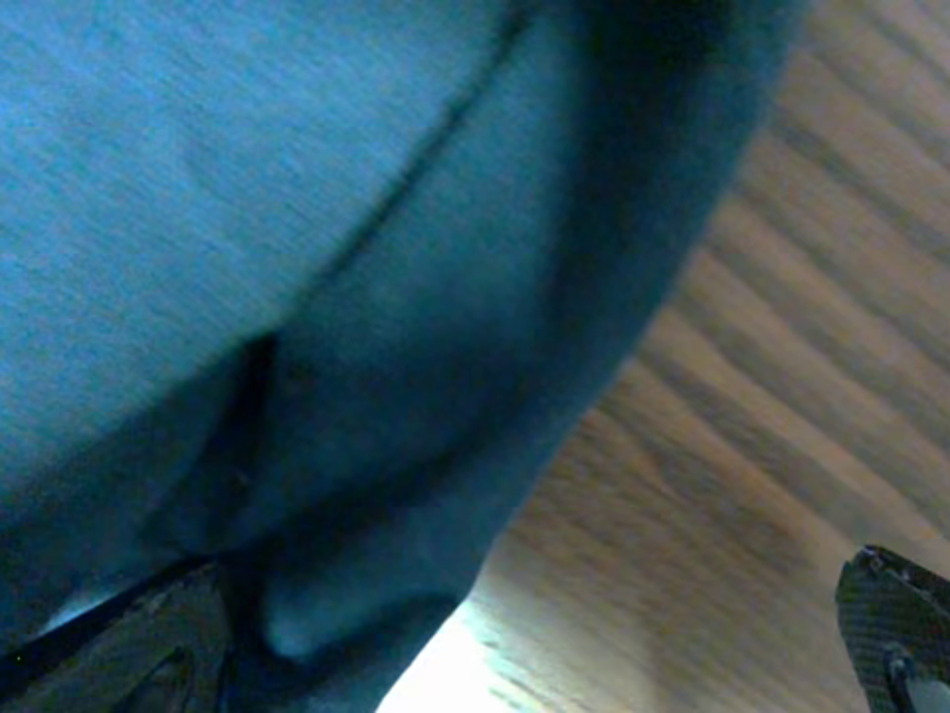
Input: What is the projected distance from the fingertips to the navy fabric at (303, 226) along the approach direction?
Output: Around 2.1 cm forward.
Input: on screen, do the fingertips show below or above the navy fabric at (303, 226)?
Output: The fingertips appear below the navy fabric at (303, 226) in the image.
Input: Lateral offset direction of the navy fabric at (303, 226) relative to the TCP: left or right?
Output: Left for the navy fabric at (303, 226).
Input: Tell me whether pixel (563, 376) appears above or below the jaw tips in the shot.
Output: In the shot, pixel (563, 376) is above the jaw tips.
